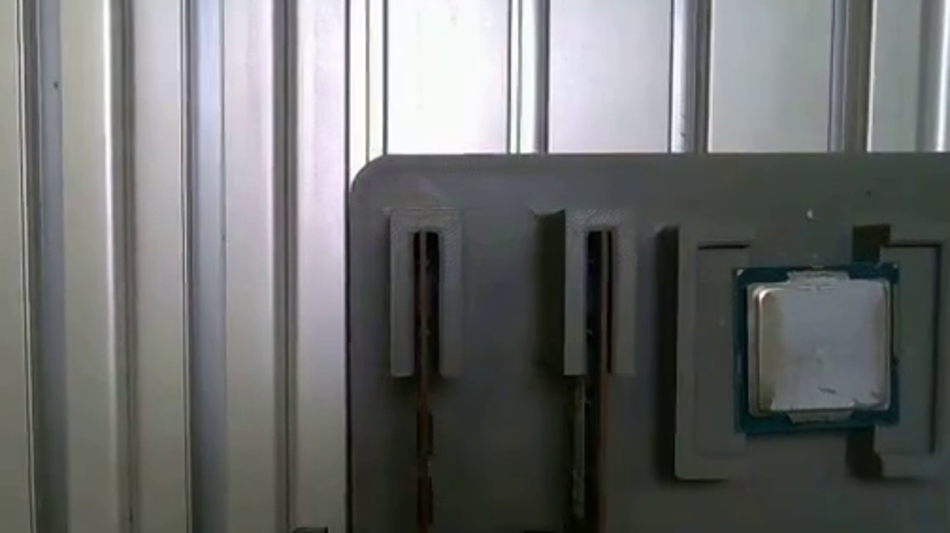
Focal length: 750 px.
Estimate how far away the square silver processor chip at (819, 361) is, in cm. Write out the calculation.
Real size ≈ 3.3 cm
Edges: (819, 270), (819, 419)
Apparent size = 419 - 270 = 149 px
Depth = focal length × real size / apparent size = 750 × 3.3 / 149 = 16.6 cm
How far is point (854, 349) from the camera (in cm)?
16.3
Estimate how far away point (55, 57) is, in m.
0.177
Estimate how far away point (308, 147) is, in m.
0.178
